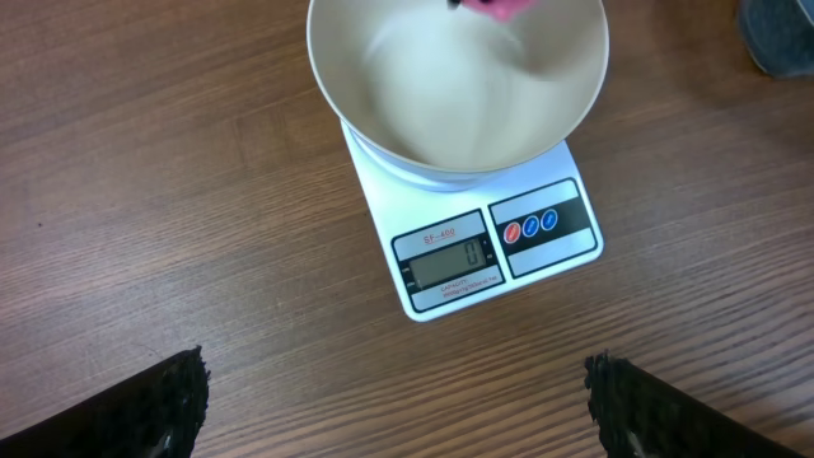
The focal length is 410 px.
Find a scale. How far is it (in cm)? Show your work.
Position in the image: (481, 239)
Opposite edges: (375, 225), (572, 160)
Size in the image = √((572 - 375)² + (225 - 160)²) = 207 px
Physical size ≈ 15.0 cm
Distance = focal length · physical size / size in the image = 410 · 15.0 / 207 = 29.7 cm
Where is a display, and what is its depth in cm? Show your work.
Position in the image: (455, 260)
Opposite edges: (413, 275), (481, 250)
Size in the image = √((481 - 413)² + (275 - 250)²) = 72 px
Physical size ≈ 5.1 cm
Distance = focal length · physical size / size in the image = 410 · 5.1 / 72 = 29.0 cm
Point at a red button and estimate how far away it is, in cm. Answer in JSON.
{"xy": [513, 229], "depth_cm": 29.3}
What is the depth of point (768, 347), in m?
0.30
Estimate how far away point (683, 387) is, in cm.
29.7
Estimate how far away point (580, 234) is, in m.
0.30
